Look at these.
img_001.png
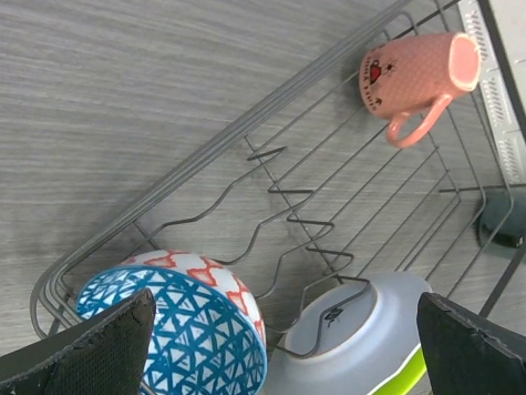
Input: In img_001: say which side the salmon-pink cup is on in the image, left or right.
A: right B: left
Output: A
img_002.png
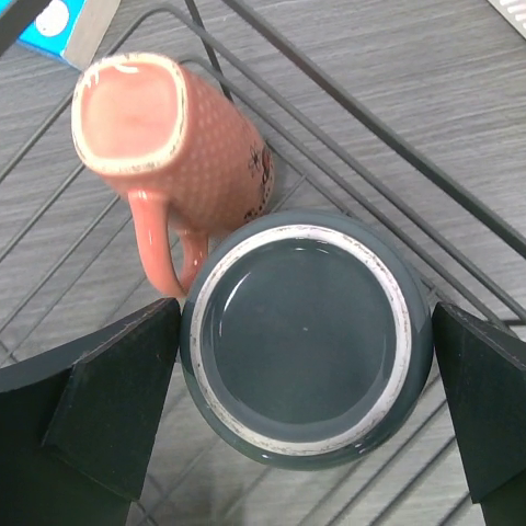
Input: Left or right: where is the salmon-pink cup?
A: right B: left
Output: B
